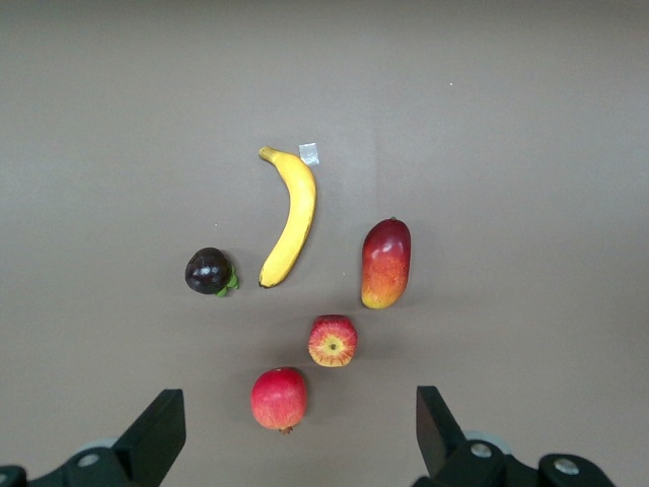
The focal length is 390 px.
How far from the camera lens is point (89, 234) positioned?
1.834ft

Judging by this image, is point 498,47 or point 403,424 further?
point 403,424

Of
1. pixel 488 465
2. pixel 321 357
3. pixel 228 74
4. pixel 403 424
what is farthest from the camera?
pixel 403 424

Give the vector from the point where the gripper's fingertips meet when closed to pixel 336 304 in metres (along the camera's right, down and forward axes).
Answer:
(0.022, 0.019, 0.396)

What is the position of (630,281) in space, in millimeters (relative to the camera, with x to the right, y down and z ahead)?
(424, 47, 545)

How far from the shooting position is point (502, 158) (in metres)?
0.536

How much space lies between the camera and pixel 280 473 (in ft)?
1.918

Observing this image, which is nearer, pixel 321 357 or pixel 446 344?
pixel 321 357

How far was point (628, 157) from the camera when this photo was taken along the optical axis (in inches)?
20.94

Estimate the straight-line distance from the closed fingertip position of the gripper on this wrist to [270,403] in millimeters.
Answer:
368

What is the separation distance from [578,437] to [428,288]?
313 mm

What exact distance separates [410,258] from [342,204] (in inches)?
4.72

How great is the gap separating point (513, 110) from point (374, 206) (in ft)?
0.750

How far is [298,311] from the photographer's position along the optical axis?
0.562m

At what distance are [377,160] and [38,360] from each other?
0.577 m

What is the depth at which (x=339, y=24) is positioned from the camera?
52.6 centimetres

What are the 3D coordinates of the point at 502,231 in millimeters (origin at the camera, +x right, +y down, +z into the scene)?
(243, -22, 545)

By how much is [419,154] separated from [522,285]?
0.234 metres

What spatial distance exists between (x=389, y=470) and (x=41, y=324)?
0.558 meters

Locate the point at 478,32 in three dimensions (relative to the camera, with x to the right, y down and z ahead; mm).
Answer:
(202, -288, 523)

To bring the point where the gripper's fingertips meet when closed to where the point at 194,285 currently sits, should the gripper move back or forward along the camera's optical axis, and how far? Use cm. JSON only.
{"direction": "forward", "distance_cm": 34.5}

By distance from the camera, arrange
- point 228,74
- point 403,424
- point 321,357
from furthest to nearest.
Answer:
point 403,424 → point 228,74 → point 321,357

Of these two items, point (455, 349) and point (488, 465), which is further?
point (455, 349)

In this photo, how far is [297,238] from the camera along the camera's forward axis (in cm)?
52.1

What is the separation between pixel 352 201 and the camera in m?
0.547

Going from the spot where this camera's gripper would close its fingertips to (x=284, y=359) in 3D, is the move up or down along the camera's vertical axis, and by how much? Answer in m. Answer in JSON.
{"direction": "down", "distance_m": 0.099}

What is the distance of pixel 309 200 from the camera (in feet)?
1.687
